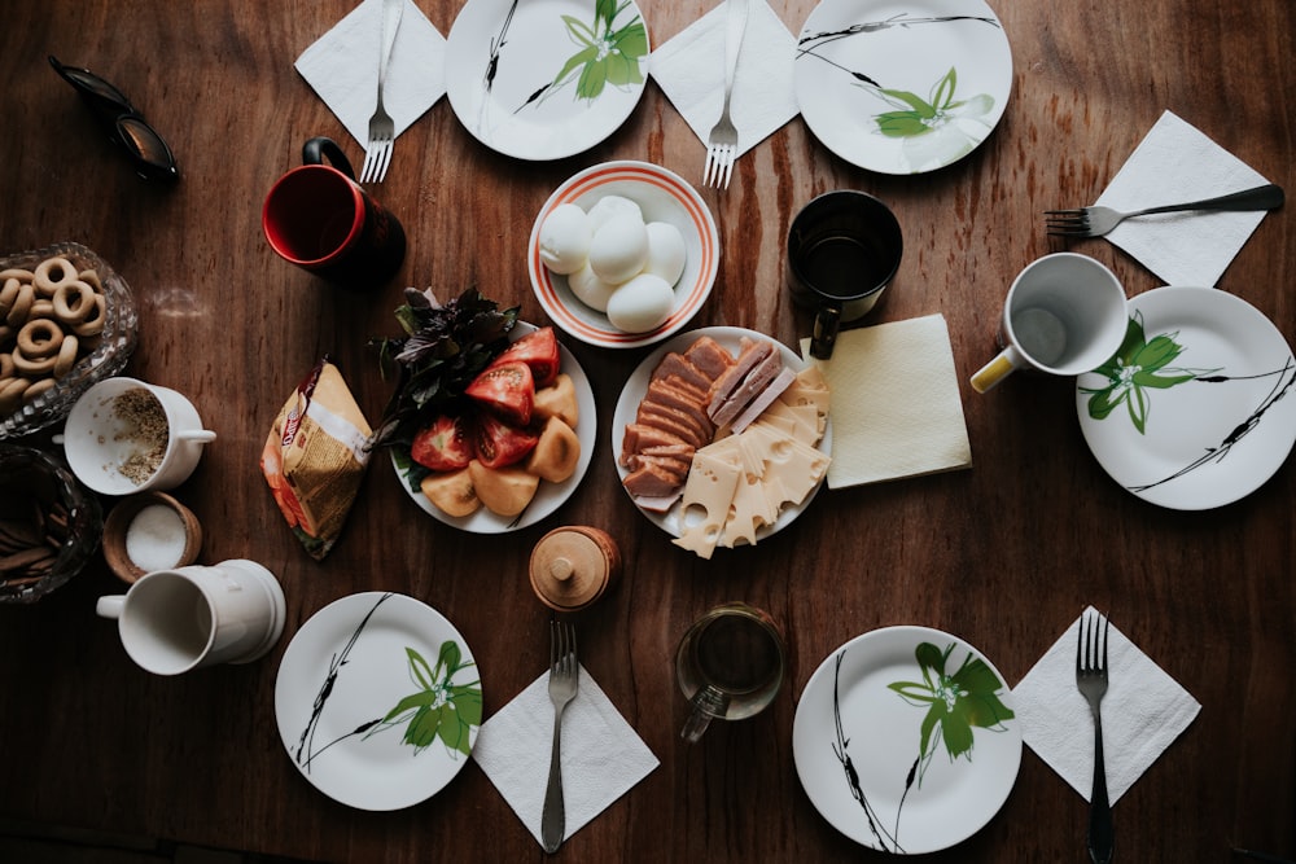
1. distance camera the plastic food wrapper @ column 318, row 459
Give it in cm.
81 cm.
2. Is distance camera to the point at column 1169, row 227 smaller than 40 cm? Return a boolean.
False
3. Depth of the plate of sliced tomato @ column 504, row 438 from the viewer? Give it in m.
0.79 m.
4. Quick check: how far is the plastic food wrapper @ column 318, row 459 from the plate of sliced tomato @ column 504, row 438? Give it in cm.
16 cm.
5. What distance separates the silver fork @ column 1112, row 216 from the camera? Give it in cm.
81 cm.
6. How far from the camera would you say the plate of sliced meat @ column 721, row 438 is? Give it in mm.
812 mm.
